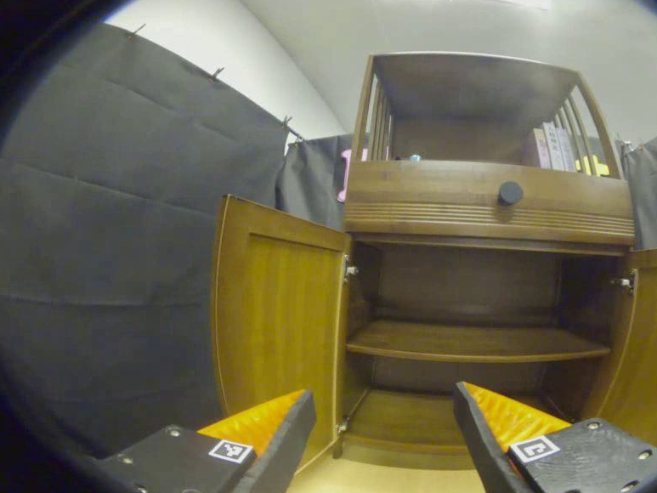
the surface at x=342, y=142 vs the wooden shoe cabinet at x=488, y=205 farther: The surface at x=342, y=142.
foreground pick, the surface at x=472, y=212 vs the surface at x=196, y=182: The surface at x=472, y=212.
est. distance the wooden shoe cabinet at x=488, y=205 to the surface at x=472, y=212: 2.7 cm.
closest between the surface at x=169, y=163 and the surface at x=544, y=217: The surface at x=544, y=217.
